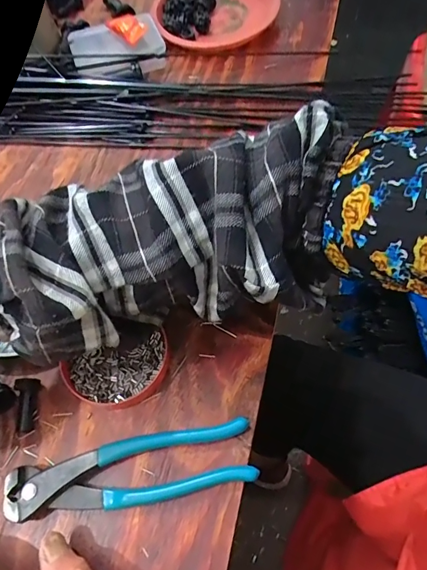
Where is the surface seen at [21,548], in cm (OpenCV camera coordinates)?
(-12.4, 17.0, 26.1)

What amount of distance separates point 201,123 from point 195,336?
0.240 meters

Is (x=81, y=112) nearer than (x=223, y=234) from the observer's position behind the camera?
No

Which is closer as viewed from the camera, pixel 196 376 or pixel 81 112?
pixel 196 376

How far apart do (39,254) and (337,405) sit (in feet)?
1.298

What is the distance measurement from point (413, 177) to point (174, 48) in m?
0.418

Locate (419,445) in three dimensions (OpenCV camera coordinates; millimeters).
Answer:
(224, 175, 438)

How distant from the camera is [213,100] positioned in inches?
17.60

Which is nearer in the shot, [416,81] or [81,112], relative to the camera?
[81,112]

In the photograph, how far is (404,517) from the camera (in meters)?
0.427

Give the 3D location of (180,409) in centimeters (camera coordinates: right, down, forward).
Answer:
(-2.4, 9.1, 29.7)

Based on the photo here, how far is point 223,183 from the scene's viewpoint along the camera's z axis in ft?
0.690

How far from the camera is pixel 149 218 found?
0.725 feet

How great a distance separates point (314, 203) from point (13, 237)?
155mm

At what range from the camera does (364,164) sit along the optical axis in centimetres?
20.2

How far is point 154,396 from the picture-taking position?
30.3 centimetres

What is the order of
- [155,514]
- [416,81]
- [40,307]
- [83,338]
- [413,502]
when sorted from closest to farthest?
[40,307] → [83,338] → [155,514] → [413,502] → [416,81]

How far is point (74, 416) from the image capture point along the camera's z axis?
30.1 centimetres

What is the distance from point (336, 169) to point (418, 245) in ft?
0.198

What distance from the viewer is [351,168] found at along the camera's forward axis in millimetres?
207

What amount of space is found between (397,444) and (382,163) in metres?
0.369

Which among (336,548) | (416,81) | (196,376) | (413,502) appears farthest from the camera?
(416,81)

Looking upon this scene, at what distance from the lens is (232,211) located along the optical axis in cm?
20.8
